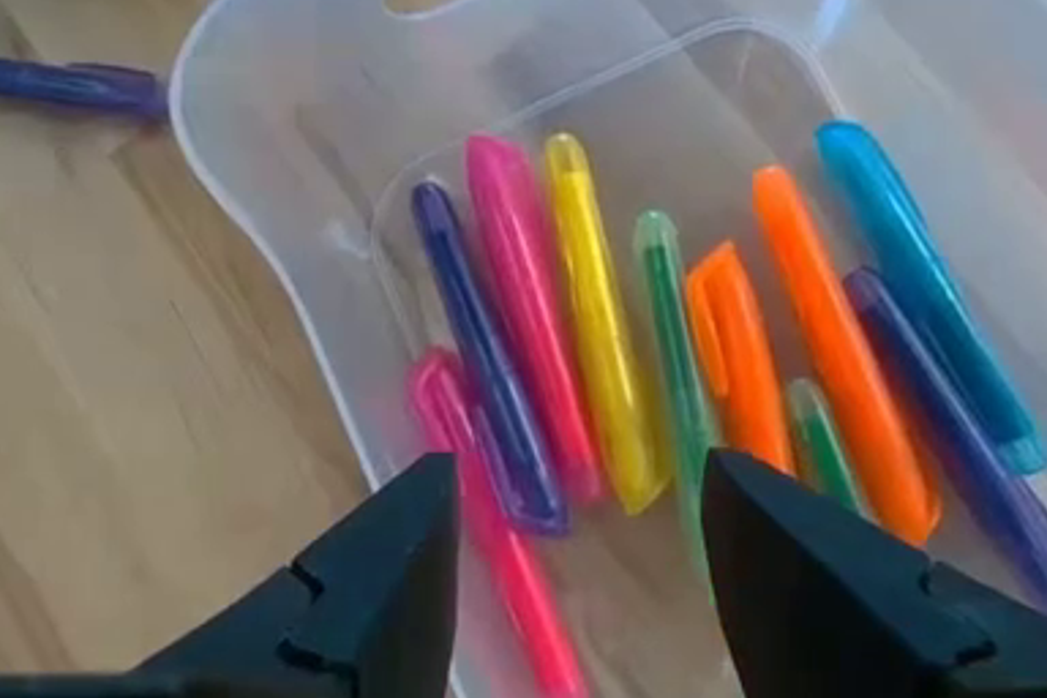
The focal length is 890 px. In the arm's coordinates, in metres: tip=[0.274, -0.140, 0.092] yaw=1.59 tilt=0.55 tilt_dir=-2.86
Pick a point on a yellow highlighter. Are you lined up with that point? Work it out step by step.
Yellow highlighter: at (633, 459)
Spot straight below the gripper: (618, 484)
Error right in the picture ≈ 0.004 m
Error up in the picture ≈ 0.006 m
Picture right, in the arm's axes = (cos(yaw), sin(yaw)) = (cos(1.59), sin(1.59)) = (-0.019, 1.000)
Picture up, in the arm's axes = (-sin(yaw), cos(yaw)) = (-1.000, -0.019)
Move = error right × picture right + error up × picture up = 0.004 × (-0.019, 1.000) + 0.006 × (-1.000, -0.019) = (-0.006, 0.004) m
Target = tip + move = (0.274, -0.140) + (-0.006, 0.004) = (0.268, -0.136) m
Distance to move = √((-0.006)² + 0.004²) = 0.007 m
Lined up (within 0.02 m)? 0.007 < 0.02, so yes
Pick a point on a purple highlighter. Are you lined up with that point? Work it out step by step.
Purple highlighter: at (535, 508)
Spot straight below the gripper: (618, 484)
Error right in the picture ≈ -0.018 m
Error up in the picture ≈ -0.006 m
Picture right, in the arm's axes = (cos(yaw), sin(yaw)) = (cos(1.59), sin(1.59)) = (-0.019, 1.000)
Picture up, in the arm's axes = (-sin(yaw), cos(yaw)) = (-1.000, -0.019)
Move = error right × picture right + error up × picture up = -0.018 × (-0.019, 1.000) + (-0.006) × (-1.000, -0.019) = (0.006, -0.018) m
Target = tip + move = (0.274, -0.140) + (0.006, -0.018) = (0.280, -0.158) m
Distance to move = √(0.006² + (-0.018)²) = 0.019 m
Lined up (within 0.02 m)? 0.019 < 0.02, so yes
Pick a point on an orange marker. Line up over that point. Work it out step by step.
Orange marker: at (906, 505)
Spot straight below the gripper: (618, 484)
Error right in the picture ≈ 0.061 m
Error up in the picture ≈ -0.004 m
Picture right, in the arm's axes = (cos(yaw), sin(yaw)) = (cos(1.59), sin(1.59)) = (-0.019, 1.000)
Picture up, in the arm's axes = (-sin(yaw), cos(yaw)) = (-1.000, -0.019)
Move = error right × picture right + error up × picture up = 0.061 × (-0.019, 1.000) + (-0.004) × (-1.000, -0.019) = (0.003, 0.061) m
Target = tip + move = (0.274, -0.140) + (0.003, 0.061) = (0.277, -0.079) m
Distance to move = √(0.003² + 0.061²) = 0.061 m
Already lined up (within 0.02 m)? 0.061 ≥ 0.02, so no
